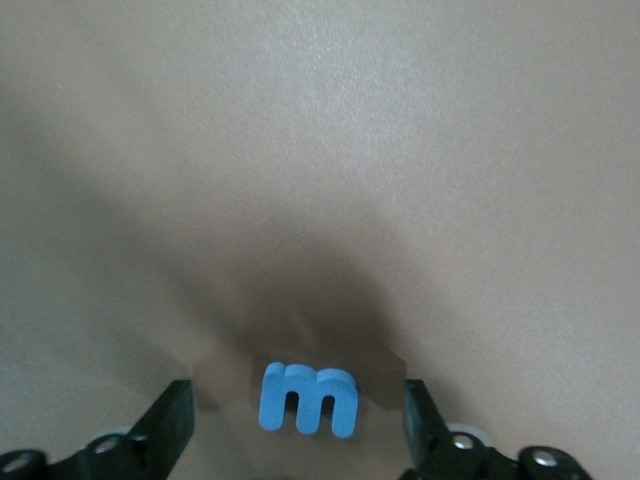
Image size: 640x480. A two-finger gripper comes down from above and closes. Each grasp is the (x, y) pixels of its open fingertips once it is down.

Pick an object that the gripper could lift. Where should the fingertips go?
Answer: [[222, 341], [393, 447]]

